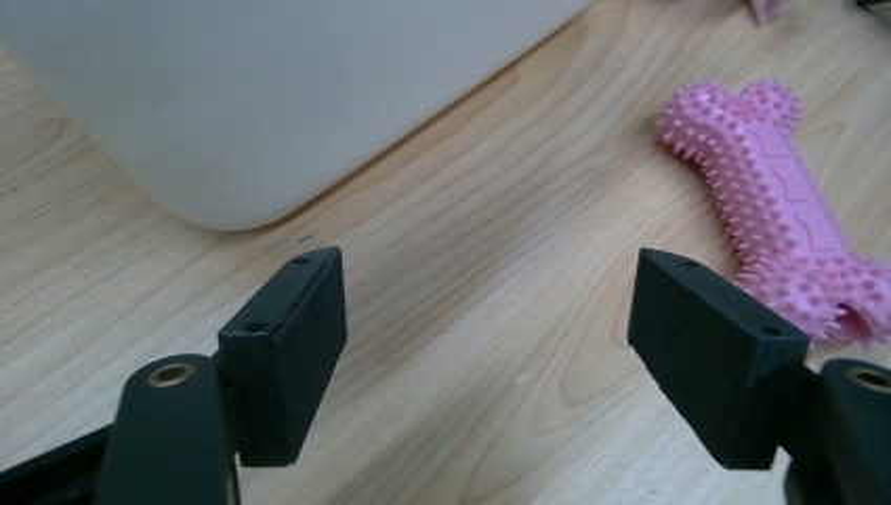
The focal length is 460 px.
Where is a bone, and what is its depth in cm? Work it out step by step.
Position in the image: (776, 215)
Edges: (707, 83), (851, 342)
Size in the image = √((851 − 707)² + (342 − 83)²) = 296 px
True size ≈ 11.1 cm
Depth = focal length × true size ÷ size in the image = 460 × 11.1 ÷ 296 = 17.2 cm
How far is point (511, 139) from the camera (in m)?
0.207
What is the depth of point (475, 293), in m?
0.172
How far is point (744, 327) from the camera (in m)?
0.069
